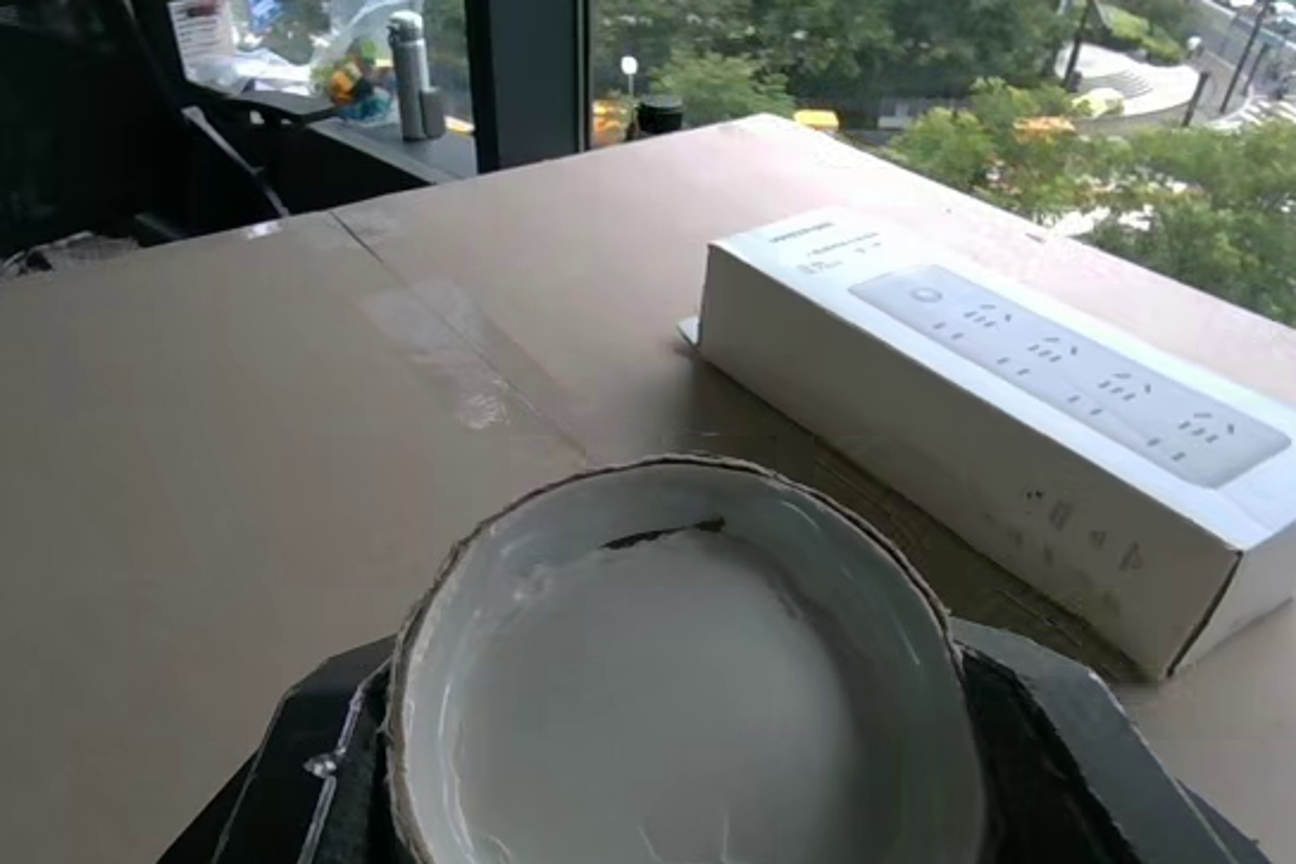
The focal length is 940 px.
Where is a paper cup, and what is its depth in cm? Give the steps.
Pixel: (689, 805)
Opposite edges: (391, 789), (982, 789)
Size in pixels = 982 - 391 = 591 px
Real size: about 4.7 cm
Depth = focal length * real size / size in pixels = 940 * 4.7 / 591 = 7.5 cm
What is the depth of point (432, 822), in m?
0.074
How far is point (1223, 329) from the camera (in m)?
0.472
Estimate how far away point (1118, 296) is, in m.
0.501
